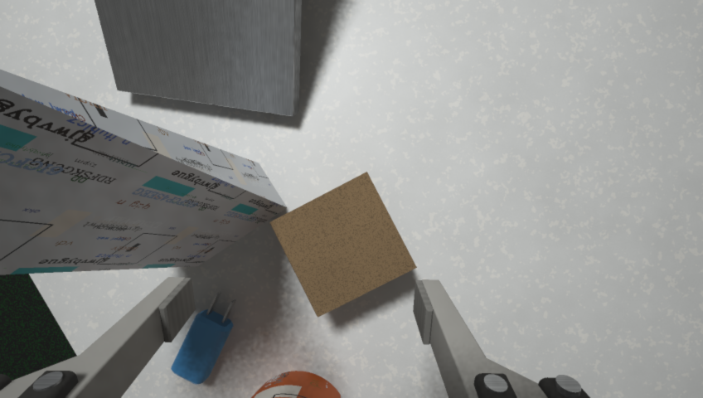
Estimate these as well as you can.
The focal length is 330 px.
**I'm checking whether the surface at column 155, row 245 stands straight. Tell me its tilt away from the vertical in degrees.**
About 11°

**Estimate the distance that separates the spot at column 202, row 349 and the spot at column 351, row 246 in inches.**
About 5.3 in

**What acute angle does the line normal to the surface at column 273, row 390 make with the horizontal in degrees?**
About 6°

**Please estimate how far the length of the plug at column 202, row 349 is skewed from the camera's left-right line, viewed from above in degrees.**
About 64°

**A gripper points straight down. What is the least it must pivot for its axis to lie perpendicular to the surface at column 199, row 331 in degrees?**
About 0°

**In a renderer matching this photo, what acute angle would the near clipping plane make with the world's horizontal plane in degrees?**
About 3°

